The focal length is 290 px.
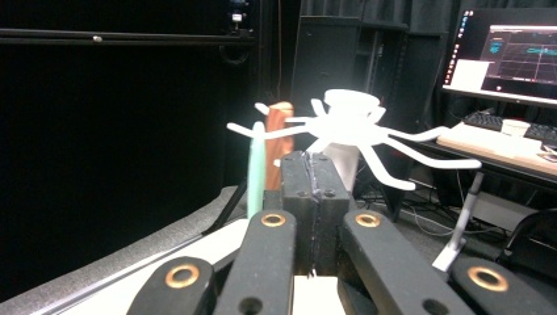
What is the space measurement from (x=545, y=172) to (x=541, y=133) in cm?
36.6

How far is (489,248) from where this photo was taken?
159.3 centimetres

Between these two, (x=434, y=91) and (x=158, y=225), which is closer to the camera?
(x=158, y=225)

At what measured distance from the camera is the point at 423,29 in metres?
1.72

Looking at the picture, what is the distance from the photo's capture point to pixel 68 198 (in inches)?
42.34

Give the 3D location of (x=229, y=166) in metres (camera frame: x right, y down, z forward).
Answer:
(-0.298, 0.055, 1.749)

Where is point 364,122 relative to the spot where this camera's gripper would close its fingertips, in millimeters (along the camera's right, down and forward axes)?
(32, -23, 22)

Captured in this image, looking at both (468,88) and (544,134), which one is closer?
(544,134)

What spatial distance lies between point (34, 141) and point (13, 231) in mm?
330

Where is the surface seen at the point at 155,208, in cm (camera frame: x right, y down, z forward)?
(-60.2, 25.1, 140.1)

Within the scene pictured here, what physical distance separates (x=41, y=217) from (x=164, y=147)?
0.52 meters

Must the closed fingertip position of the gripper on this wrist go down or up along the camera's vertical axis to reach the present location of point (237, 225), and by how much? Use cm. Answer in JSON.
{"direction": "down", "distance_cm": 16.7}

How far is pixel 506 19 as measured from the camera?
1162 millimetres

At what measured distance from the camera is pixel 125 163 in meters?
1.20

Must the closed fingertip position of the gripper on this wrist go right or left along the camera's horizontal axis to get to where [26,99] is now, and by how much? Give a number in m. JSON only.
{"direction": "left", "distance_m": 0.788}

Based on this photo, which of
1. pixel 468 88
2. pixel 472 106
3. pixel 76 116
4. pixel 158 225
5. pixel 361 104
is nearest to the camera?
pixel 361 104

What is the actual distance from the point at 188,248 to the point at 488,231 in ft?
5.91

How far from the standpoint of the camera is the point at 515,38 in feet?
3.79

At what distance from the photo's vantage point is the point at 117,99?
1.08m

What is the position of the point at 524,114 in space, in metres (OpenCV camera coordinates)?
(1.126, -0.193, 1.293)

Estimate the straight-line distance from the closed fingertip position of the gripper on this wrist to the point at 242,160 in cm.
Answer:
170.2

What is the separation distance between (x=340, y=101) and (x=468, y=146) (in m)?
1.11

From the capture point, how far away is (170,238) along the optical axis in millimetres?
1439

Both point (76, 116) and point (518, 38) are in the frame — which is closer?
point (76, 116)

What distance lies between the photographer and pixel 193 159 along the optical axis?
1.48 meters

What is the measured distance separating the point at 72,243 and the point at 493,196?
189.2cm

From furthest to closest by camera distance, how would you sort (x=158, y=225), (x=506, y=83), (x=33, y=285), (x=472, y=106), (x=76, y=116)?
1. (x=472, y=106)
2. (x=158, y=225)
3. (x=506, y=83)
4. (x=33, y=285)
5. (x=76, y=116)
